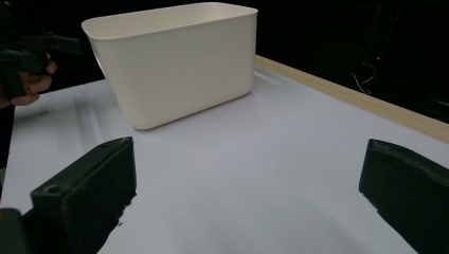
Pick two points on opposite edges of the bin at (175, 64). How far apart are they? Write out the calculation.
True span ≈ 24.0 cm
Edge pixels: (104, 75), (254, 54)
Apparent span = √((254 − 104)² + (75 − 54)²) = 151 px
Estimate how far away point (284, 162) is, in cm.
29.6
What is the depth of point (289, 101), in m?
0.419
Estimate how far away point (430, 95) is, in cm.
116.0
